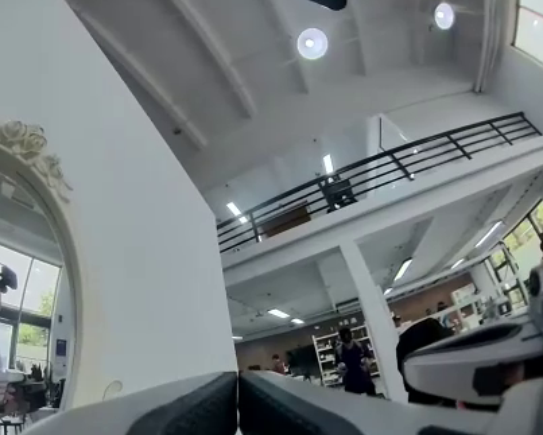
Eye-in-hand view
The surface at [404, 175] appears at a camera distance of 3164mm.
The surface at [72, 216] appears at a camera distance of 286mm.
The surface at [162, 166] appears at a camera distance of 838mm.
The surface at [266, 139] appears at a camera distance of 4661mm.
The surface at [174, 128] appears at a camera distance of 4123mm.
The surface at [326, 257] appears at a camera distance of 3082mm.
